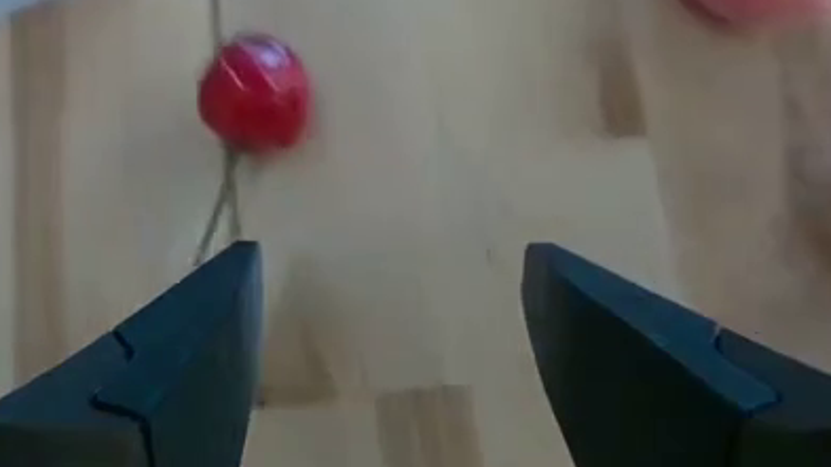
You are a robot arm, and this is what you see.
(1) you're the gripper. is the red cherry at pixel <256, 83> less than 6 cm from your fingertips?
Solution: Yes
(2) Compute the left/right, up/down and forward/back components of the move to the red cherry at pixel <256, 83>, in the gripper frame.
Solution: Left by 2.7 cm / up by 2.4 cm / forward by 2.5 cm
